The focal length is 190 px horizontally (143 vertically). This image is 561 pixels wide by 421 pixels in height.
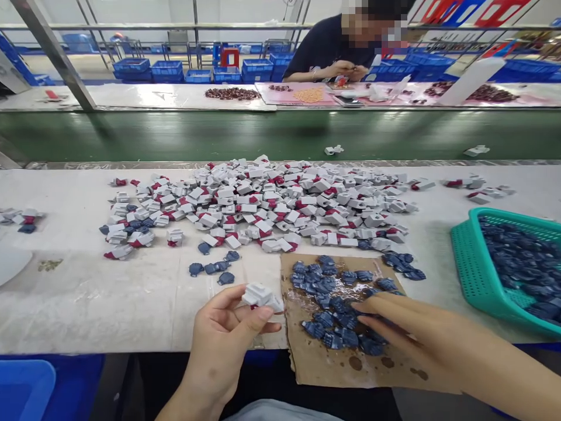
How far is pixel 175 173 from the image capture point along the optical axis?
36.0 centimetres

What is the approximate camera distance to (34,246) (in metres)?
0.180

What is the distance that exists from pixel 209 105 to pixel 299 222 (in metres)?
0.706

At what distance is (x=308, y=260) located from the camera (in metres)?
0.304

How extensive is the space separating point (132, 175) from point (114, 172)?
0.051 m

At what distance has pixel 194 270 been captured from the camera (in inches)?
9.12

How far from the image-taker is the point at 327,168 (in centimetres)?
42.8

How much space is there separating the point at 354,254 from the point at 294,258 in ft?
0.322

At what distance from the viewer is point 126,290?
0.623 feet

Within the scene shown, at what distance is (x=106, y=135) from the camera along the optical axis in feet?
1.921

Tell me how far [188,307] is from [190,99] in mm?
934

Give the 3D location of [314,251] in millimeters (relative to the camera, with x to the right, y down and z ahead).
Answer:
(48, 85, 319)

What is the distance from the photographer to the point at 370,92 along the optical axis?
0.897 m

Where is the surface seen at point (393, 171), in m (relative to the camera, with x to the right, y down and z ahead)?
(0.236, -0.117, 0.522)

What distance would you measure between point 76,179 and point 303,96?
0.937 meters

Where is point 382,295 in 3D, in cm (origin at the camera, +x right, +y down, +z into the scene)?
(9.8, 11.7, 23.4)

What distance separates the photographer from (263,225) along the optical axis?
11.32 inches

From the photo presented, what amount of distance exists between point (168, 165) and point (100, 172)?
0.151m
